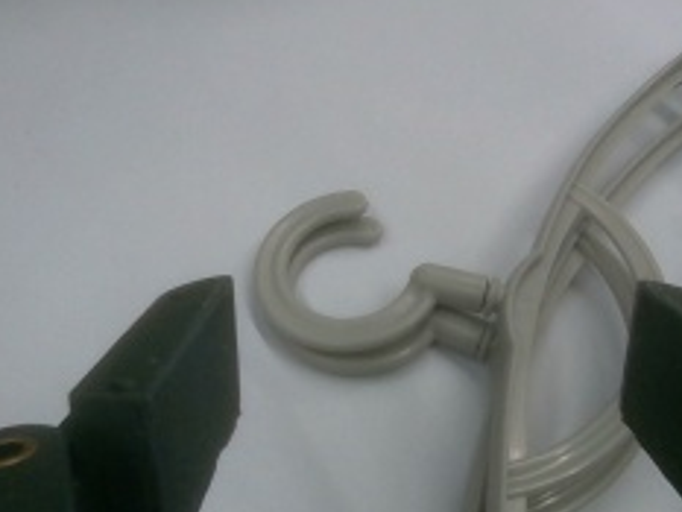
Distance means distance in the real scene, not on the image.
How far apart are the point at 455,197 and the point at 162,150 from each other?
0.12 meters

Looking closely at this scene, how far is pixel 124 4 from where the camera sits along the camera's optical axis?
313 millimetres

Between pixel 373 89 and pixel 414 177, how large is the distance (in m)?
0.06

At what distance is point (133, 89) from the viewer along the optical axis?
0.28 m

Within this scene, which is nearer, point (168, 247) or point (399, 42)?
point (168, 247)

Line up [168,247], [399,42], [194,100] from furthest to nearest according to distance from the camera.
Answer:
[399,42]
[194,100]
[168,247]

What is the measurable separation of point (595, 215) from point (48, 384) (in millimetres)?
193

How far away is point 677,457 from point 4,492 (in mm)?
82

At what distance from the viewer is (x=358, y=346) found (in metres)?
0.20

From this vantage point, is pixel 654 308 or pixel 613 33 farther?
pixel 613 33

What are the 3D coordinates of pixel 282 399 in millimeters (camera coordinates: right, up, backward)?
(-18, -45, -200)

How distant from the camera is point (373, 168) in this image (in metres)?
0.26

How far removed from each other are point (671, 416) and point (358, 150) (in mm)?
195

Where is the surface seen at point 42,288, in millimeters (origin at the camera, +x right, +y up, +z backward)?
(-100, -11, -218)

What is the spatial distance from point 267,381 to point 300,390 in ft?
0.04

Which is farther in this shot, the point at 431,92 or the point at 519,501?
the point at 431,92

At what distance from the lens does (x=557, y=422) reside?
0.20 meters

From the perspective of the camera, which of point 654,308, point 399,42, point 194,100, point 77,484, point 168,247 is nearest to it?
point 77,484

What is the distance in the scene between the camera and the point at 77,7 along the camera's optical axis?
30.8 centimetres

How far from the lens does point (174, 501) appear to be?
0.240ft

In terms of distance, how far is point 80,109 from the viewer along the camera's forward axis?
0.27 meters

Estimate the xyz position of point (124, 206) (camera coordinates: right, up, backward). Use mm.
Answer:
(-80, 18, -241)

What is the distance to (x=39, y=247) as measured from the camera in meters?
0.23
